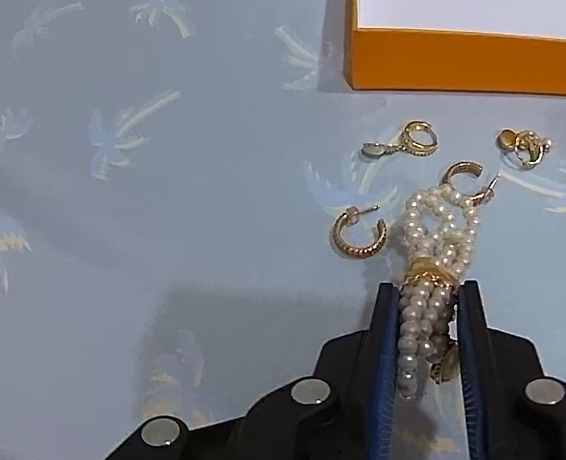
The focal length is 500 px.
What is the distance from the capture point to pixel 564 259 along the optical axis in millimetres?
151

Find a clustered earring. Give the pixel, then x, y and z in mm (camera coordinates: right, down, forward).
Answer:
(524, 147), at (95, -32, 177)

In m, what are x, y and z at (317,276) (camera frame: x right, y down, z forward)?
(0.011, 0.015, 0.162)

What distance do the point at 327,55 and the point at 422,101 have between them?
51 millimetres

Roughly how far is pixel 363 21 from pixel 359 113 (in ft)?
0.212

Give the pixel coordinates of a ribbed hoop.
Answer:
[359,231]

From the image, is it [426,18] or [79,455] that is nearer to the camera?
[79,455]

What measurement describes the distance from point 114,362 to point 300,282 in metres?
0.069

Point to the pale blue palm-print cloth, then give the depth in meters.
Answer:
(105, 129), 0.209 meters

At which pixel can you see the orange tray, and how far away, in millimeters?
(548,64), 176 millimeters

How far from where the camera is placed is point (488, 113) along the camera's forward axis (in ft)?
0.623

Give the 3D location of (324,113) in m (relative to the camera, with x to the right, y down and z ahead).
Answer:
(0.016, -0.047, 0.199)

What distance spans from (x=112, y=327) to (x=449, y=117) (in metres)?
0.153

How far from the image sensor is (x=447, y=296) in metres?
0.119

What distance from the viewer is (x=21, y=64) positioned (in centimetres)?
24.7

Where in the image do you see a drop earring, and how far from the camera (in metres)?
(407, 138), 0.184 metres

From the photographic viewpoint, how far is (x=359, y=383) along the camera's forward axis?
0.084 metres

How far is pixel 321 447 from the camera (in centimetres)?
7.4

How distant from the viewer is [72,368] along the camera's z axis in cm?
15.4

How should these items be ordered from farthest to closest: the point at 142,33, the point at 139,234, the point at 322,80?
the point at 142,33 > the point at 322,80 > the point at 139,234

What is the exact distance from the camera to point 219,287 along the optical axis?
164mm

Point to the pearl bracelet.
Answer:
(431, 266)

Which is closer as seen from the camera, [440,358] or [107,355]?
[440,358]
